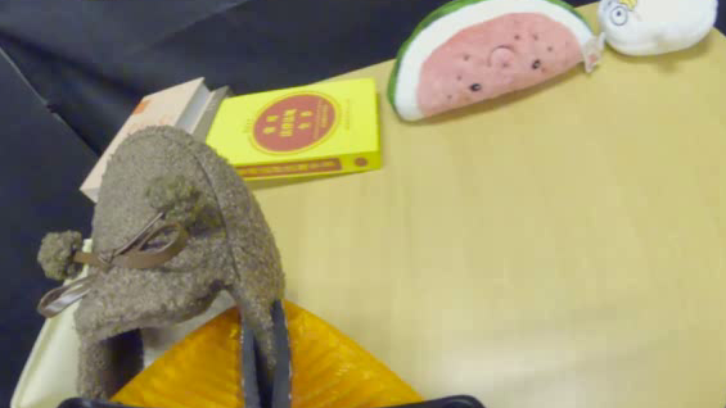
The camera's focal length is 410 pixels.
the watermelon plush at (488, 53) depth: 48.2 cm
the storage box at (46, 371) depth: 30.5 cm
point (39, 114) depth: 84.5 cm
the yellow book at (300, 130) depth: 57.0 cm
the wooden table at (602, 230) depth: 38.1 cm
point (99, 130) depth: 95.3 cm
